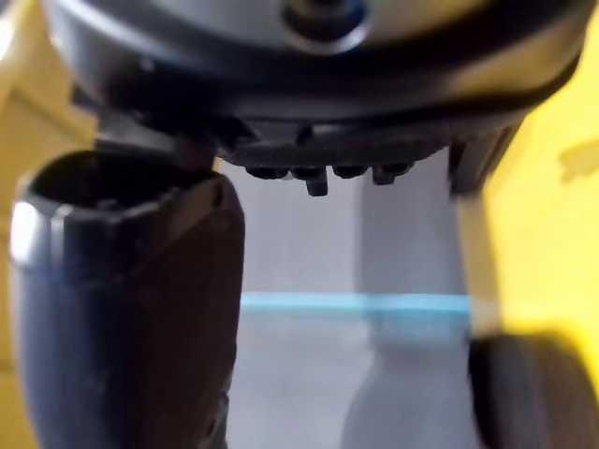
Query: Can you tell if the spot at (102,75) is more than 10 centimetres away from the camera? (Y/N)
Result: N
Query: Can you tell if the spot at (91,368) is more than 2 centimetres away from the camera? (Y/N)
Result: Y
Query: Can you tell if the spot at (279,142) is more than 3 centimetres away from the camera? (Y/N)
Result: Y
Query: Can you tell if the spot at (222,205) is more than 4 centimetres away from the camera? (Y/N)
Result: Y
